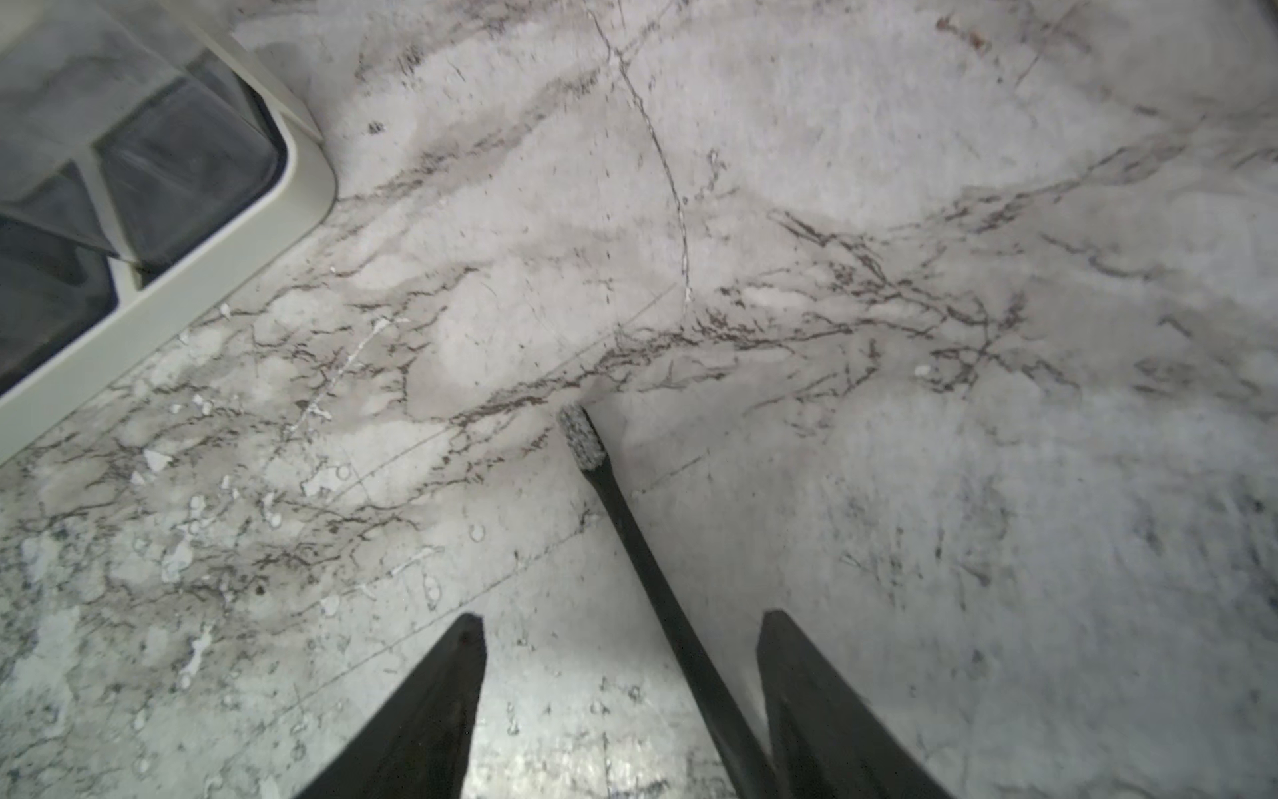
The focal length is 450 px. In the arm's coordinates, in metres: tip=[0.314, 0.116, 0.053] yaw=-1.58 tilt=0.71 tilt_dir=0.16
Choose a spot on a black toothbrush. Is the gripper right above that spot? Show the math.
Black toothbrush: at (643, 554)
Spot straight below the gripper: (644, 603)
Error right in the picture ≈ 0.001 m
Error up in the picture ≈ 0.013 m
Picture right, in the arm's axes = (cos(yaw), sin(yaw)) = (cos(-1.58), sin(-1.58)) = (-0.009, -1.000)
Picture up, in the arm's axes = (-sin(yaw), cos(yaw)) = (1.000, -0.009)
Move = error right × picture right + error up × picture up = 0.001 × (-0.009, -1.000) + 0.013 × (1.000, -0.009) = (0.013, -0.001) m
Target = tip + move = (0.314, 0.116) + (0.013, -0.001) = (0.327, 0.115) m
Distance to move = √(0.013² + (-0.001)²) = 0.013 m
Lined up (within 0.02 m)? 0.013 < 0.02, so yes
